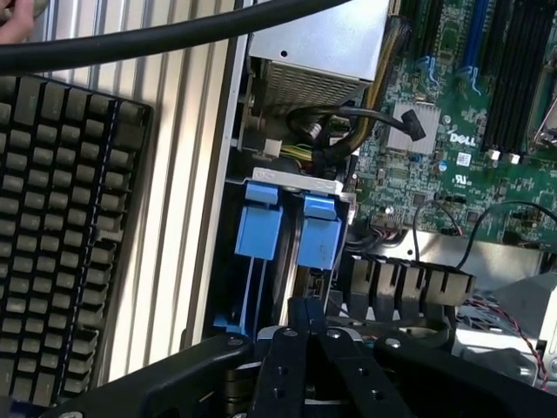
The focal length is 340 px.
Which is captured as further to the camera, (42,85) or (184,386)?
(42,85)

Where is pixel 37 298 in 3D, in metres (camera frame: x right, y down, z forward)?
(-0.215, 0.076, 0.302)

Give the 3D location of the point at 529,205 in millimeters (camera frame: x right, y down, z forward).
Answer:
(253, -7, 341)

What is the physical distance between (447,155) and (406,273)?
0.139m

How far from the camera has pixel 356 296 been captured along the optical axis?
25.7 centimetres

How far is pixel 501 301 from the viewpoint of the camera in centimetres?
31.1

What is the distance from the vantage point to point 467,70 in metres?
0.305

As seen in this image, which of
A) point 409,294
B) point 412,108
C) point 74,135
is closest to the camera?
point 409,294

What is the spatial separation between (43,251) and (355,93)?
0.292 metres

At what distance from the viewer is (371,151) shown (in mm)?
322

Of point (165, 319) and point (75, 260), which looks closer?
point (75, 260)

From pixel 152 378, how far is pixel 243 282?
0.130m

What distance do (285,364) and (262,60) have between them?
0.136m

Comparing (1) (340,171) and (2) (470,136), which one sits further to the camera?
(2) (470,136)

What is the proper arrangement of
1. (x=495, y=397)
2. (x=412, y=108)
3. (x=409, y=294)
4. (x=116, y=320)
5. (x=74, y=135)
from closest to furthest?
(x=495, y=397) → (x=409, y=294) → (x=74, y=135) → (x=412, y=108) → (x=116, y=320)

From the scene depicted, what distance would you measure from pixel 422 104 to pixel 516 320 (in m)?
0.206

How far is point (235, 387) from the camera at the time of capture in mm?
98

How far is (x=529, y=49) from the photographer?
0.317 metres

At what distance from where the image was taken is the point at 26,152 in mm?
287

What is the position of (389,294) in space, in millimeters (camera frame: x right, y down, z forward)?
(85, 63, 261)

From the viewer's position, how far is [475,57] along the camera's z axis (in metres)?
0.310

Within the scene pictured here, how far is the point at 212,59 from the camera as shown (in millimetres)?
318

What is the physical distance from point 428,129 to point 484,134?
0.067 meters
